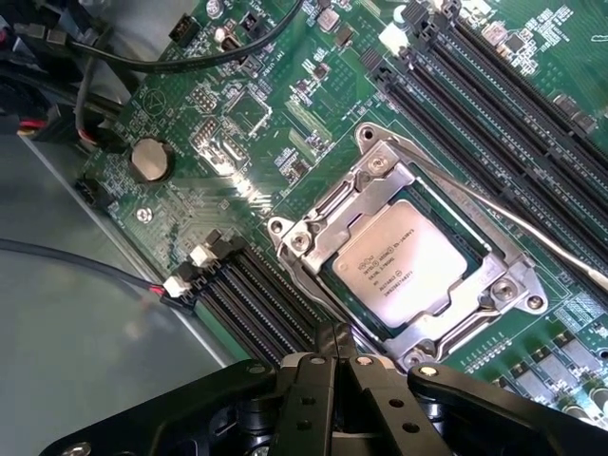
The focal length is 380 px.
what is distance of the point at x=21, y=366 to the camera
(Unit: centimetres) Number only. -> 15.0
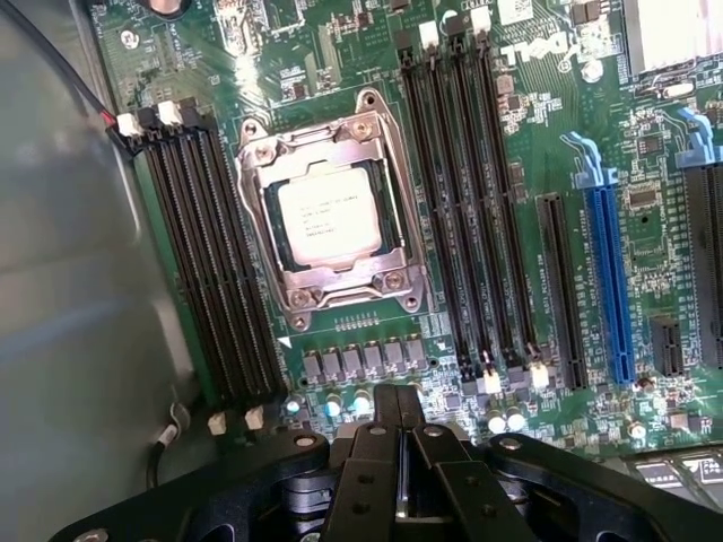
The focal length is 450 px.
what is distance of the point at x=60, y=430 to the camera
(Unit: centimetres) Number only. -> 15.6
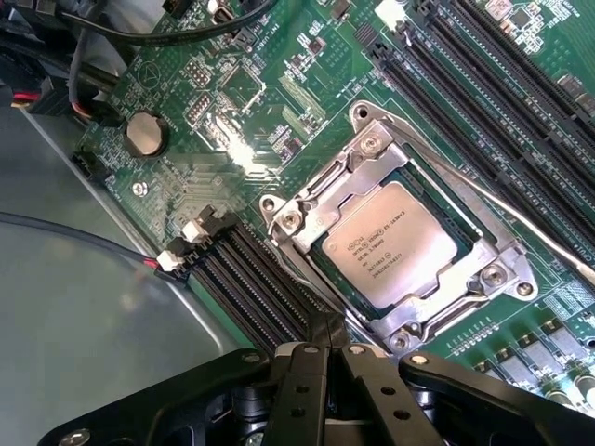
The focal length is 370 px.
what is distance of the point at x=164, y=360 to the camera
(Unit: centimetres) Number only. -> 16.7
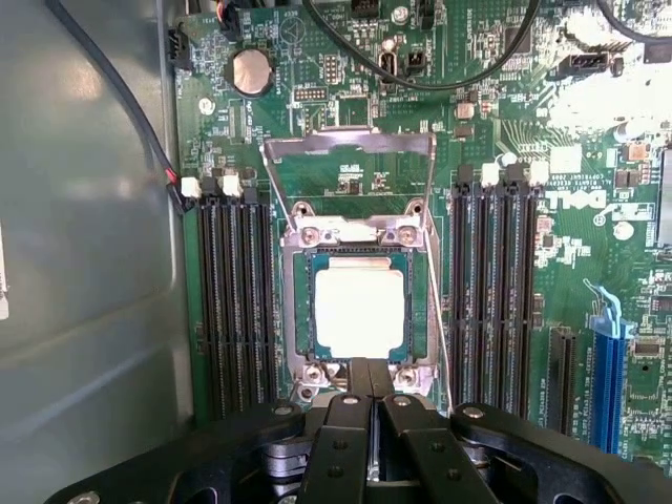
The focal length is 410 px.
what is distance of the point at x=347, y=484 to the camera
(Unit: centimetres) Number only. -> 7.1
